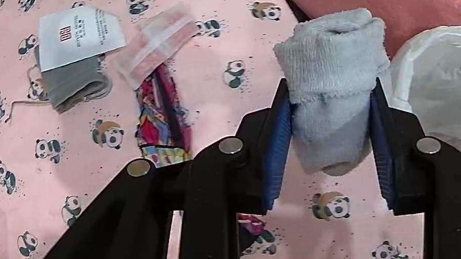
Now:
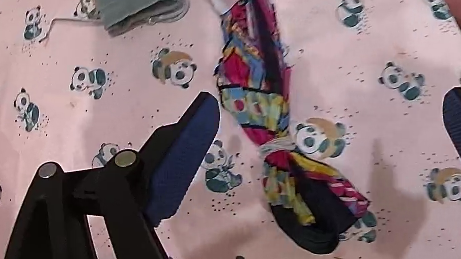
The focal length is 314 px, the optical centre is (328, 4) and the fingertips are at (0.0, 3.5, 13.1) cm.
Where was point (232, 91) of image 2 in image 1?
[149, 149]
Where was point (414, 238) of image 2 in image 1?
[310, 250]
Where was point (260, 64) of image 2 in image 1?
[166, 127]
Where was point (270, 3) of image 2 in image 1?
[170, 77]
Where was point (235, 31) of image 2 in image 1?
[146, 102]
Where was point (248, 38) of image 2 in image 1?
[155, 107]
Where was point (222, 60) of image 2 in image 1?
[139, 125]
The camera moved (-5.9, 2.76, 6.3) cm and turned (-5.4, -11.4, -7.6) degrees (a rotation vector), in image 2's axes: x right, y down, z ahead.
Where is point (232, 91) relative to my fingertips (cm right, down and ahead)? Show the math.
Same point in image 1: (149, 149)
Lens distortion: too large to triangulate
Depth by eye: about 18.7 cm
Right of the camera: about -6.1 cm
Down from the camera: about 5.5 cm
From the fingertips = (right, down, depth) - fingertips = (-6.1, 5.5, 18.7) - (0.0, 3.5, 13.1) = (-6.1, 2.0, 5.6) cm
If I closed now, would that point be between the fingertips? no
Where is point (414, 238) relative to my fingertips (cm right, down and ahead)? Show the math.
Same point in image 1: (310, 250)
Lens distortion: too large to triangulate
Depth by eye: about 16.6 cm
Right of the camera: about 5.9 cm
Down from the camera: about 16.2 cm
From the fingertips = (right, down, depth) - fingertips = (5.9, 16.2, 16.6) - (0.0, 3.5, 13.1) = (5.9, 12.7, 3.5) cm
If I closed now, would that point be between the fingertips? no
